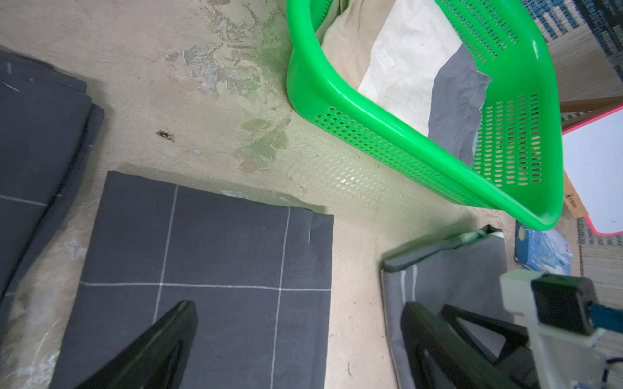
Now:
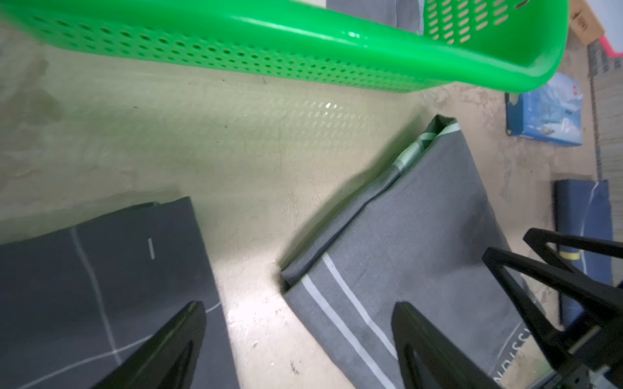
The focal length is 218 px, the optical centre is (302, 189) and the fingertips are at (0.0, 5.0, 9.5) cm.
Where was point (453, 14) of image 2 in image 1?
[491, 168]
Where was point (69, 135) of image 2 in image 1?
[287, 158]
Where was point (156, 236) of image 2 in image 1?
[313, 230]
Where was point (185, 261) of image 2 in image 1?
[323, 252]
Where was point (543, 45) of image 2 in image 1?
[547, 208]
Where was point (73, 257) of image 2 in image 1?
[281, 223]
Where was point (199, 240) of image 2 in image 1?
[331, 242]
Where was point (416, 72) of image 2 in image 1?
[469, 192]
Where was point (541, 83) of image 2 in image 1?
[545, 229]
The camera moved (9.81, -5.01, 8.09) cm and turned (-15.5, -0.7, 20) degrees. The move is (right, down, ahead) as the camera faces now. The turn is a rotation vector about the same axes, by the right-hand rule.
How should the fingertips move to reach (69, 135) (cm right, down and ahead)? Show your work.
Same point in image 1: (287, 158)
Lens distortion: small
With the camera's turn undone = (287, 158) rotated by (15.5, 0.7, -20) degrees = (267, 103)
Shift in x = 267 − 69 = 198 px
Pixels from centre = 267 − 302 = -35 px
Depth = (focal length × move right − pixels from centre × move ahead) / shift = (218 × 9.81 − (-35) × 8.09) / 198 = (2138.58 − (-283.15)) / 198 = 2421.73 / 198 = 12.2 cm
Right of the camera ≈ -13.1 cm
Down from the camera ≈ -2.8 cm
Offset = (right, down, depth) − fingertips = (-13.1, -2.8, 12.2) − (0.0, 5.0, 9.5) = (-13.1, -7.8, 2.7) cm
Would closing now pinch that exact spot? no
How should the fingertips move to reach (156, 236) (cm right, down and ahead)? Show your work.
Same point in image 1: (313, 230)
Lens distortion: small
With the camera's turn undone = (313, 230) rotated by (15.5, 0.7, -20) degrees = (319, 165)
Shift in x = 319 − 156 = 163 px
Pixels from centre = 319 − 302 = 17 px
Depth = (focal length × move right − pixels from centre × move ahead) / shift = (218 × 9.81 − 17 × 8.09) / 163 = (2138.58 − 137.53) / 163 = 2001.05 / 163 = 12.3 cm
Right of the camera ≈ -8.3 cm
Down from the camera ≈ 2.5 cm
Offset = (right, down, depth) − fingertips = (-8.3, 2.5, 12.3) − (0.0, 5.0, 9.5) = (-8.3, -2.5, 2.8) cm
Would closing now pinch that exact spot? no
